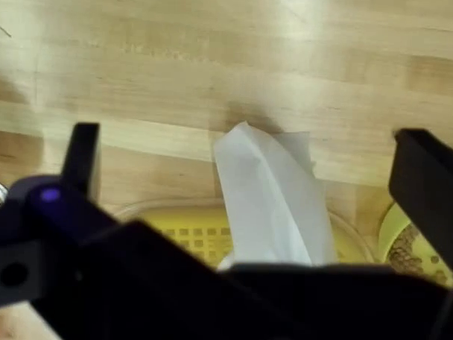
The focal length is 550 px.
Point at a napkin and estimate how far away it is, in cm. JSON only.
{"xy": [269, 194], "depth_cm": 36.6}
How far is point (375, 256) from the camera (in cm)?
43.6
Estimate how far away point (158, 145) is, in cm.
42.7
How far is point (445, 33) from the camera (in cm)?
37.6
